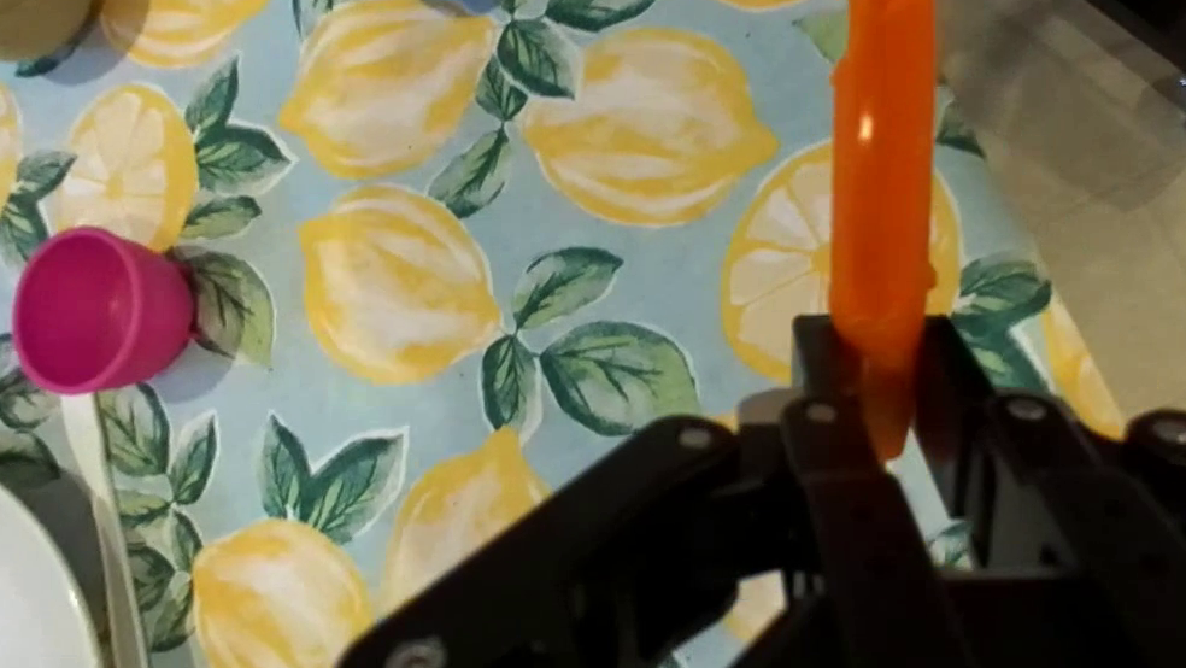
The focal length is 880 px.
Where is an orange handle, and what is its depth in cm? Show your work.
Location: (882, 121)
Opposite edges: (834, 159), (932, 160)
Size in the image = √((932 − 834)² + (160 − 159)²) = 98 px
True size ≈ 1.6 cm
Depth = focal length × true size ÷ size in the image = 880 × 1.6 ÷ 98 = 14.4 cm
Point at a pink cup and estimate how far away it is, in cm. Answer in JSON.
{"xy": [105, 299], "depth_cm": 34.0}
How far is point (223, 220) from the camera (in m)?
0.343
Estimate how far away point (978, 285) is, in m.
0.263
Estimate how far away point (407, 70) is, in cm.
32.7
